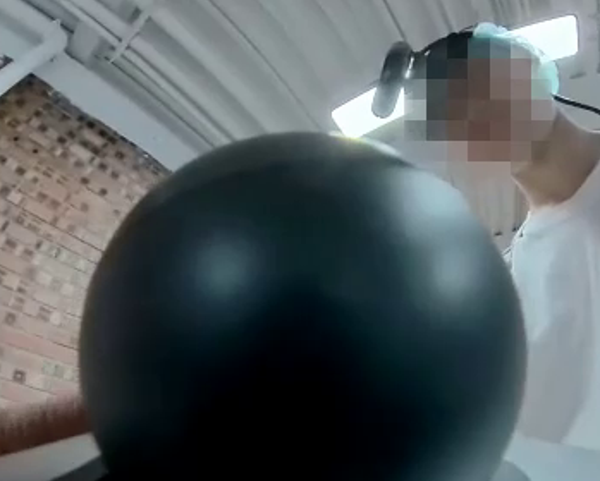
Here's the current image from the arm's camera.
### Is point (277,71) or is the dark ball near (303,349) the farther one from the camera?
Point (277,71) is the more distant one.

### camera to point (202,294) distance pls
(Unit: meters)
About 0.063m from the camera.

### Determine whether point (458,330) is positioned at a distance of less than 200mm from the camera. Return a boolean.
true

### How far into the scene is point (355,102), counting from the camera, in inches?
Its depth is about 43.5in.

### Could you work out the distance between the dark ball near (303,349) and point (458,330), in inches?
They're about 1.8in apart.

